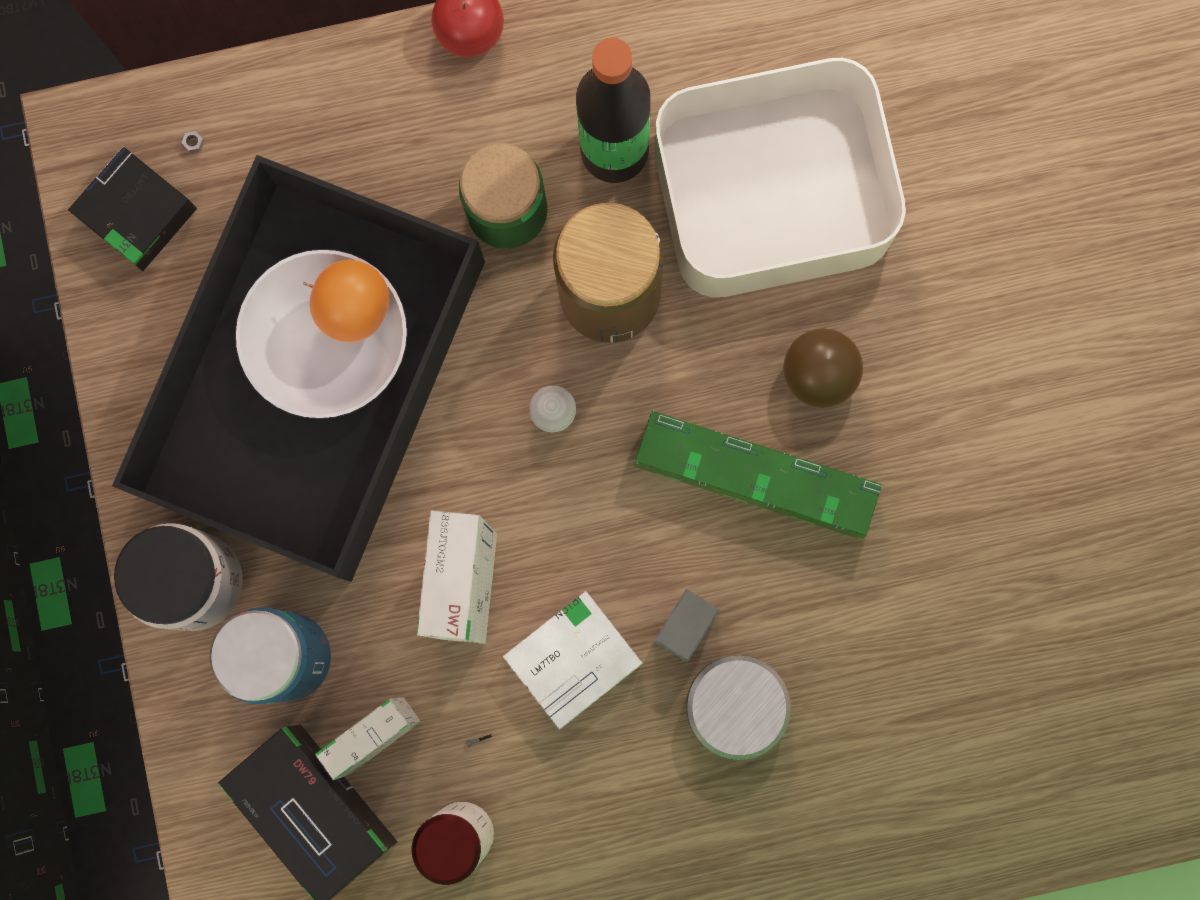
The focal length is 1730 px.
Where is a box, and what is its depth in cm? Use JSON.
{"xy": [758, 475], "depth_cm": 144.0}
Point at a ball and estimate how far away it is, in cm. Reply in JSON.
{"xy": [552, 408], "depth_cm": 145.0}
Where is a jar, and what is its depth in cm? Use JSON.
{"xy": [608, 272], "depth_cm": 135.0}
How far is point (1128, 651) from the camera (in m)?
1.46
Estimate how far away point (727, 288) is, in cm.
146.7
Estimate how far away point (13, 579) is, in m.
2.21
